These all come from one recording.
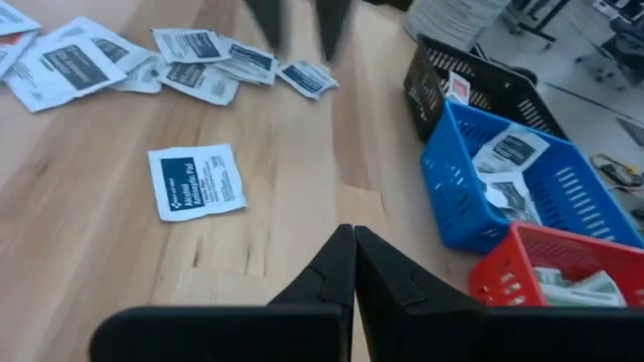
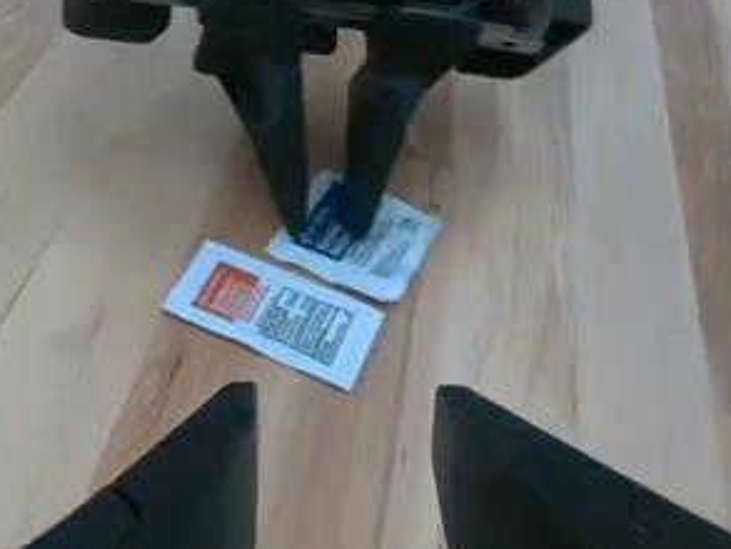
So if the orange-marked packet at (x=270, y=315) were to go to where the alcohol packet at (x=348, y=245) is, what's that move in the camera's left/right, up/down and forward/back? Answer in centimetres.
Right 2.7 centimeters, up 2.3 centimeters and forward 2.4 centimeters

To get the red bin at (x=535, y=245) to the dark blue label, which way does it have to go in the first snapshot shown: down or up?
Up

